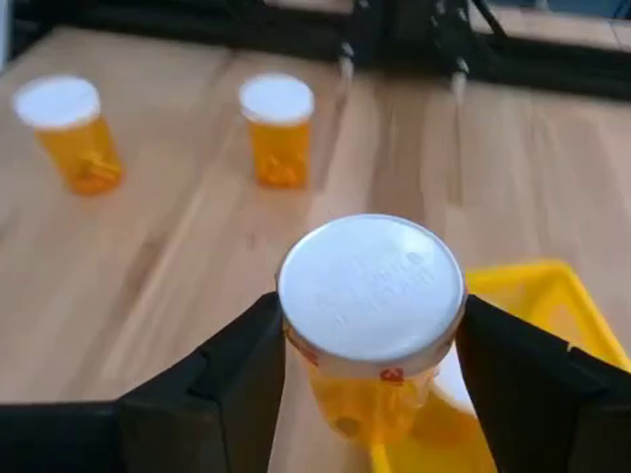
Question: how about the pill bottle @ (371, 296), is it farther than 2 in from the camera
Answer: yes

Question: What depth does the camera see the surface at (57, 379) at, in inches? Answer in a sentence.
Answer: The surface at (57, 379) lies at roughly 8.7 in from the camera.

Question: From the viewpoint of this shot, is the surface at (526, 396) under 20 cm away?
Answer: yes

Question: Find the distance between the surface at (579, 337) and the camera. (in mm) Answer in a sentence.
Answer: Looking through the camera, the surface at (579, 337) is about 186 mm away.

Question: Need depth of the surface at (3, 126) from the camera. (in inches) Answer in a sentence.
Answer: The camera is separated from the surface at (3, 126) by 13.9 in.

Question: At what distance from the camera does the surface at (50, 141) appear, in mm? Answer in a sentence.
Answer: In this image, the depth of the surface at (50, 141) is roughly 268 mm.

